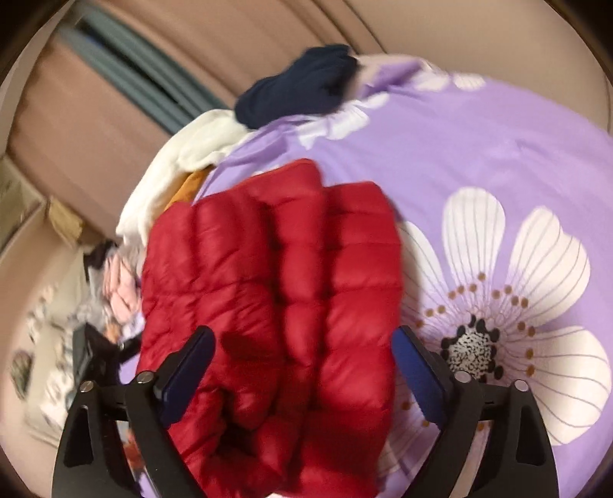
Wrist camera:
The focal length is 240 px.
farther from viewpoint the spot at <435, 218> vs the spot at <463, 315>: spot at <435, 218>
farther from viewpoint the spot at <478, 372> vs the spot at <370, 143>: spot at <370, 143>
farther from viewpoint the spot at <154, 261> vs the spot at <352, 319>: spot at <154, 261>
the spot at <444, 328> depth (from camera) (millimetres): 135
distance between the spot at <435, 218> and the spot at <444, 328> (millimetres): 95
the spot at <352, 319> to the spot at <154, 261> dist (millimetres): 146
